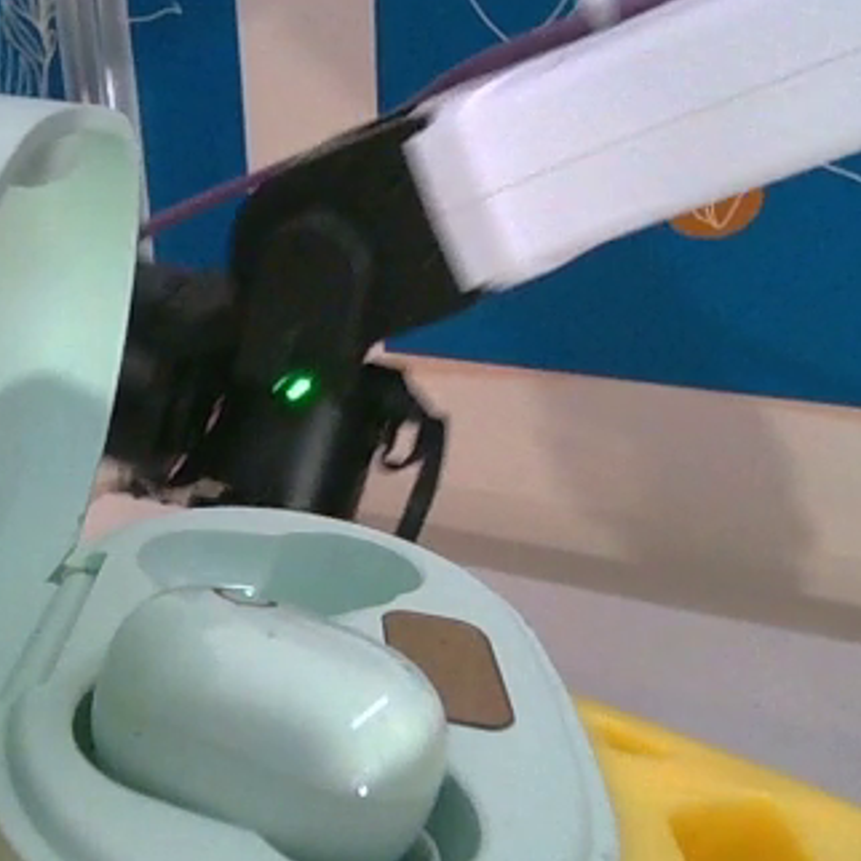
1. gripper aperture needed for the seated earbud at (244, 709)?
1.4 cm
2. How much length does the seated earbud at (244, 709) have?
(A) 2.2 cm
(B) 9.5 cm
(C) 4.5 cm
A
